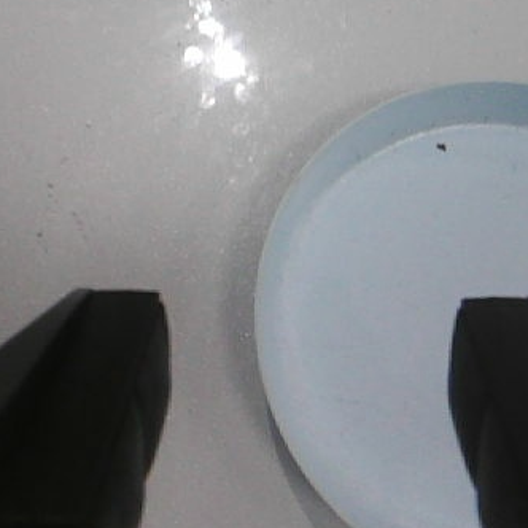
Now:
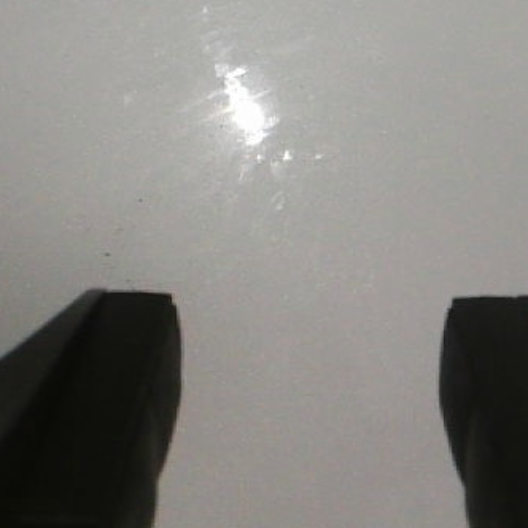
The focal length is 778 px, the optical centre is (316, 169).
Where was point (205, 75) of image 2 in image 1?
[174, 6]
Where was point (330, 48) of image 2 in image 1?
out of view
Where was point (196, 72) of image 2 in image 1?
[163, 2]
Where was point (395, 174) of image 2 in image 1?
[380, 101]
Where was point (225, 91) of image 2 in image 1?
[192, 15]
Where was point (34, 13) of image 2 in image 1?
out of view
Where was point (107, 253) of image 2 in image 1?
[65, 192]
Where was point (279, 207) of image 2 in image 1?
[253, 139]
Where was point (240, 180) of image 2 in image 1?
[211, 111]
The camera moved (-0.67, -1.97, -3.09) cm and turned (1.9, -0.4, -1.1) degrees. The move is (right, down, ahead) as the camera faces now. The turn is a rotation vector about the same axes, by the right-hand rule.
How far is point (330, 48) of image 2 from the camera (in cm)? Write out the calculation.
Same point in image 1: out of view, so can't triangulate
Estimated depth ~ 39.6 cm
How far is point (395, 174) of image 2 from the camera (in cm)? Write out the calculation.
Same point in image 1: (380, 101)
Lens distortion: small
Without the rotation = (380, 101) rotated by (-1.9, 0.4, 1.1) degrees = (386, 128)
Parallax in y = 128 - 174 = -46 px
Pixels from centre = 128 - 169 = -41 px
Depth = (focal length * move down - pixels from centre * move ahead) / parallax = (778 * (-1.97) - (-41) * (-3.09)) / (-46) = (-1532.66 - 126.69) / (-46) = -1659.35 / (-46) = 36.1 cm
